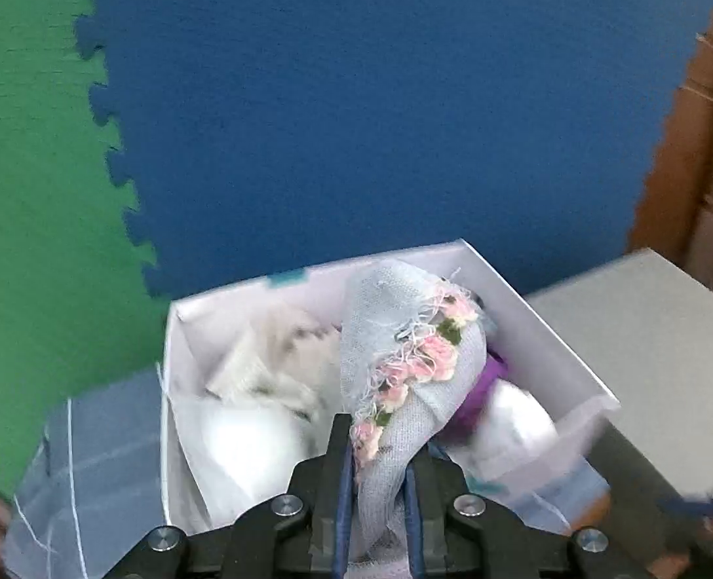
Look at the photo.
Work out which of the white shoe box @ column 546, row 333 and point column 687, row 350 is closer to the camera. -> the white shoe box @ column 546, row 333
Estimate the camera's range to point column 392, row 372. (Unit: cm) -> roughly 10.3 cm
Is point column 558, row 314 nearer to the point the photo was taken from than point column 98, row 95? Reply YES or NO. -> NO
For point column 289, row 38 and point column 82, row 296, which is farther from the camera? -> point column 82, row 296
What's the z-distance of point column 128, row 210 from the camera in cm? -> roughly 40.0 cm
